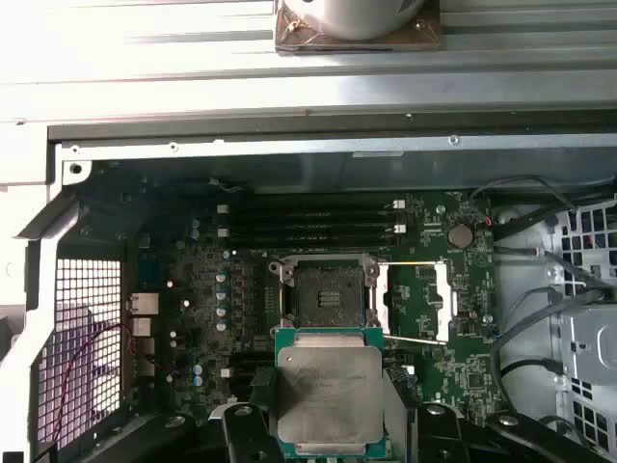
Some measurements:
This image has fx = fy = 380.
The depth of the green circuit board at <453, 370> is 32 cm.
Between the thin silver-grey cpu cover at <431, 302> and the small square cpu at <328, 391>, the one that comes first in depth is the small square cpu.
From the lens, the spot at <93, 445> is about 25 cm away.
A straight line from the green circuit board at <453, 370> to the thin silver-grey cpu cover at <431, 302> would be 6 cm long.
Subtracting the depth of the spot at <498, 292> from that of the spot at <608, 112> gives -15 cm.
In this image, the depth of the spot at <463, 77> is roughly 36 cm.
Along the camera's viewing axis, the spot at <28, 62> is 37 cm out.
